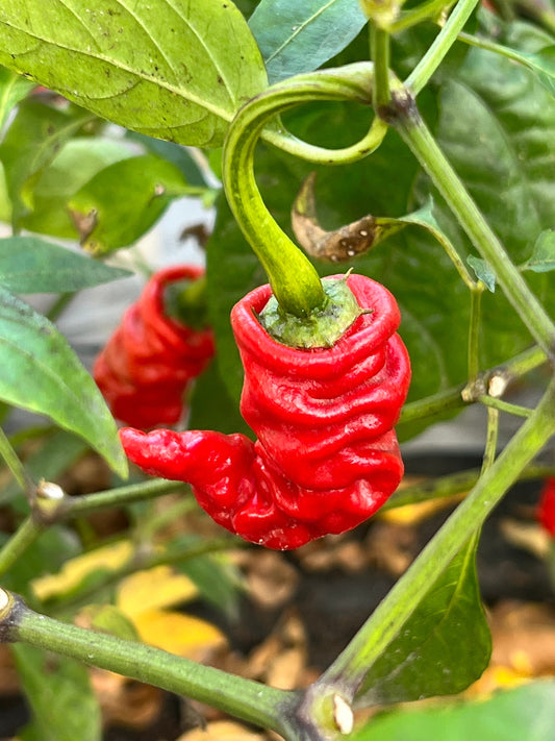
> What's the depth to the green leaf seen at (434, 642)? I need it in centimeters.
27.2 centimeters
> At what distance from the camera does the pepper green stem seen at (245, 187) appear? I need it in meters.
0.230 meters
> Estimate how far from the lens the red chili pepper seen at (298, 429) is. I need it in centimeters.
25.0 centimeters
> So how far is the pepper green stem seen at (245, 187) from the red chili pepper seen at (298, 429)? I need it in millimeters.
47 millimeters
